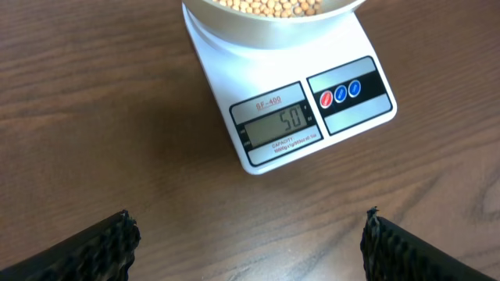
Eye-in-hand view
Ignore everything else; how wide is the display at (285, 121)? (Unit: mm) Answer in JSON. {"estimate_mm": 21}
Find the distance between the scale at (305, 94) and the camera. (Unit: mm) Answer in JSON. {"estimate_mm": 221}
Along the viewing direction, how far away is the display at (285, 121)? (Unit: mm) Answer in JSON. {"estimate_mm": 217}
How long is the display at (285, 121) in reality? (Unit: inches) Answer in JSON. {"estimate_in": 2.0}
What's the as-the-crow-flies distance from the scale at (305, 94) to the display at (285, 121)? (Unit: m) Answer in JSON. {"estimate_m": 0.030}
